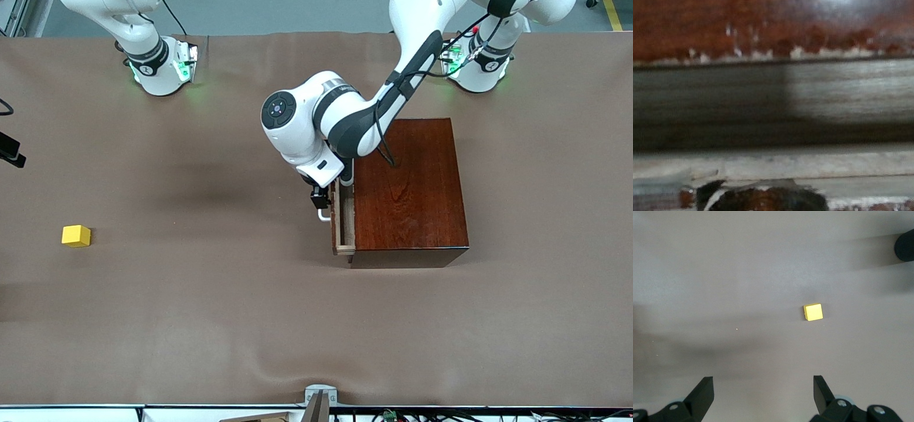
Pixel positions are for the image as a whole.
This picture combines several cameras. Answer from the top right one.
[INFO] depth to the spot at x=777, y=4: 0.102 meters
[INFO] the spot at x=889, y=107 distance to camera: 0.188 meters
[INFO] depth of the spot at x=685, y=36: 0.103 meters
[INFO] straight-line distance the spot at x=896, y=164 to the spot at x=889, y=107: 0.078 meters
